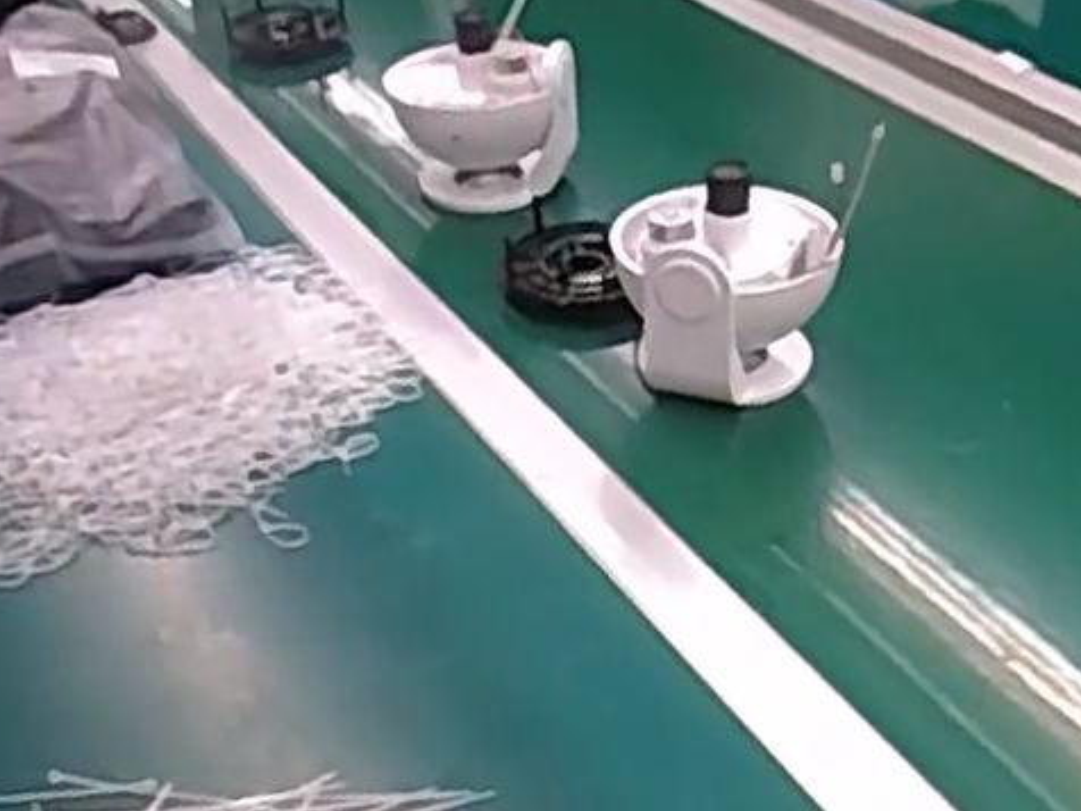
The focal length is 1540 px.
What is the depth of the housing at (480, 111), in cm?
104.3
